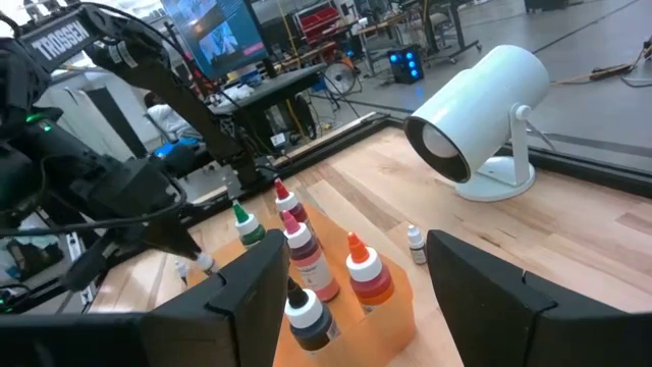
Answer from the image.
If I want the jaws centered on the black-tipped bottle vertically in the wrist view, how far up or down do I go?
134 millimetres down.
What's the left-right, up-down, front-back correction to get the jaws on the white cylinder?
Move 148 millimetres right, 5 millimetres up and 284 millimetres forward.
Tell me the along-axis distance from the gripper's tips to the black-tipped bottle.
Close to 103 millimetres.
